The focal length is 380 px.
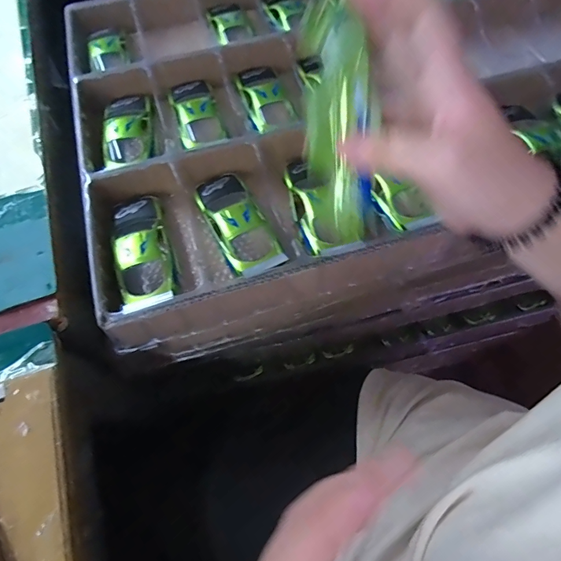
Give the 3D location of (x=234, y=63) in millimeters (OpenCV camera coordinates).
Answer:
(-54, -257, 448)

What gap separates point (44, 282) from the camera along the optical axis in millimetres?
313

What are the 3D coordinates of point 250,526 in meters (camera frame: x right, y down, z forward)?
(-0.035, 0.285, 0.439)

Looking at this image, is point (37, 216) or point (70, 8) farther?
point (70, 8)

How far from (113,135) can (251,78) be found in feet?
0.562

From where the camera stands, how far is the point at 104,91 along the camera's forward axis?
17.07 inches

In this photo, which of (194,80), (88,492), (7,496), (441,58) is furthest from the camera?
(194,80)

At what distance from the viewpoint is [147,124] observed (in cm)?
41.0

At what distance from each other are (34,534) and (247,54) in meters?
0.485

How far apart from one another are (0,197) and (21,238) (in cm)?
5.3

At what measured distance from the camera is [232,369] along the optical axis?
564 millimetres

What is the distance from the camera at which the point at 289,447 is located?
525mm

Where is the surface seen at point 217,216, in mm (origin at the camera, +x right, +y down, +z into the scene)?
(-58, -59, 344)

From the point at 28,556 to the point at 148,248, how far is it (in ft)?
0.718

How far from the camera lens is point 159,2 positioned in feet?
1.647

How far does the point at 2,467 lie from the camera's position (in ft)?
0.820

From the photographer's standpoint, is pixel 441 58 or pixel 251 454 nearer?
pixel 441 58

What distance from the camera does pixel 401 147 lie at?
19.9 centimetres

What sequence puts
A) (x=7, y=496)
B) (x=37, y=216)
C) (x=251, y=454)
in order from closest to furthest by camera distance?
(x=7, y=496) < (x=37, y=216) < (x=251, y=454)

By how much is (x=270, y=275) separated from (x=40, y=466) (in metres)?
0.206

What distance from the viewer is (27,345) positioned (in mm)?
290

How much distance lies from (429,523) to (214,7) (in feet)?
2.022

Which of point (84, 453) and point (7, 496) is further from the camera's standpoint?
point (84, 453)
